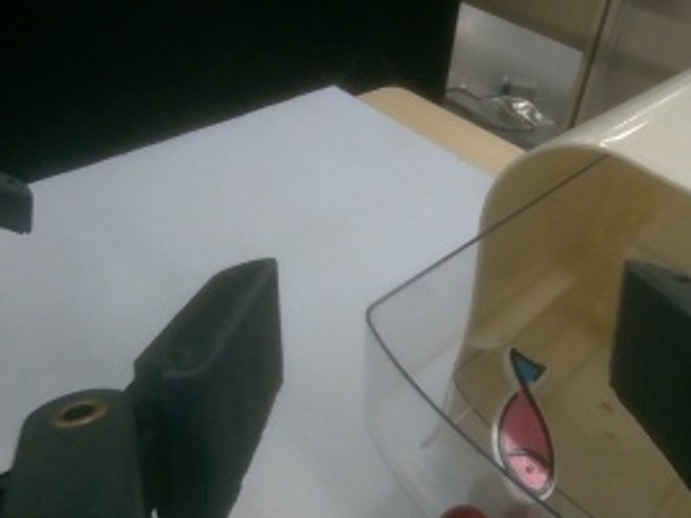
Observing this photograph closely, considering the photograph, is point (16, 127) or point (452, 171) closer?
point (452, 171)

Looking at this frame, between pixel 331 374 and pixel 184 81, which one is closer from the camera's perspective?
pixel 331 374

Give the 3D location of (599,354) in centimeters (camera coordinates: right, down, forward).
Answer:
(15.8, 5.9, 33.5)

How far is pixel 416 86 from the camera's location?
1.413m

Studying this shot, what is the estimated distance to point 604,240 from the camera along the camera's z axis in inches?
11.51

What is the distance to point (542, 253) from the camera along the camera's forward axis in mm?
243

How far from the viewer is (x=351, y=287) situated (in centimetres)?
40.6

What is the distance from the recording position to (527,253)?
0.754 feet

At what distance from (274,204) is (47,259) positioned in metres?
0.171

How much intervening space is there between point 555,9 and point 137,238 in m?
1.645

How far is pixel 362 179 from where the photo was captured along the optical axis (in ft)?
1.671

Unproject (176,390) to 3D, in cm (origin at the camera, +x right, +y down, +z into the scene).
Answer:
(-2.0, 1.5, 6.8)

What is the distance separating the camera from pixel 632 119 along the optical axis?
161 mm

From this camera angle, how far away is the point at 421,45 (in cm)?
133.4

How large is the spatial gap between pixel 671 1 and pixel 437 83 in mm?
650

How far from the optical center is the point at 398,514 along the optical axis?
284mm

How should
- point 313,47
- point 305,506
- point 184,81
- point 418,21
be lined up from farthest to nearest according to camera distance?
point 418,21 → point 313,47 → point 184,81 → point 305,506

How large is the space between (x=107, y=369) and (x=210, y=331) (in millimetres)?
308

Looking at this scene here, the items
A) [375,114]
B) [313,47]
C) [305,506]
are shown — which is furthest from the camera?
[313,47]

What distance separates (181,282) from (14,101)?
58.3 cm

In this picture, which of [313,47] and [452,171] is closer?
[452,171]

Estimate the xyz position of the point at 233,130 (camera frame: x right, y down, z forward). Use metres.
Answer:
(-0.110, -0.128, 0.570)

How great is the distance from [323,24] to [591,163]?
0.967m
